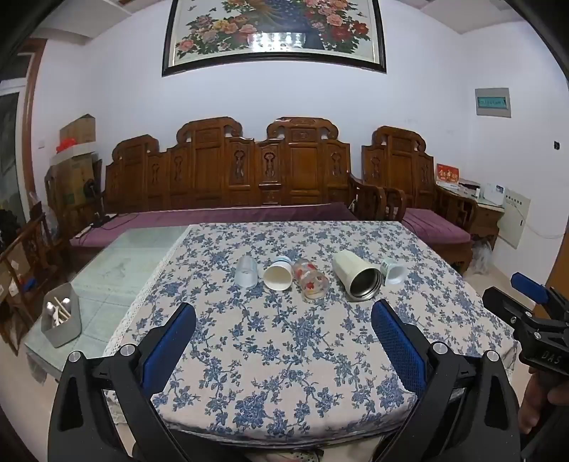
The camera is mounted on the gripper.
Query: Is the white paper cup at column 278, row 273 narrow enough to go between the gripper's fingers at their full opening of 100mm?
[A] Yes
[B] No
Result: A
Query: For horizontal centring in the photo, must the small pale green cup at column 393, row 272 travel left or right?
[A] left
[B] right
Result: A
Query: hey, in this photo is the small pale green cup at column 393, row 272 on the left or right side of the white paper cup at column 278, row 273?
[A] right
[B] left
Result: A
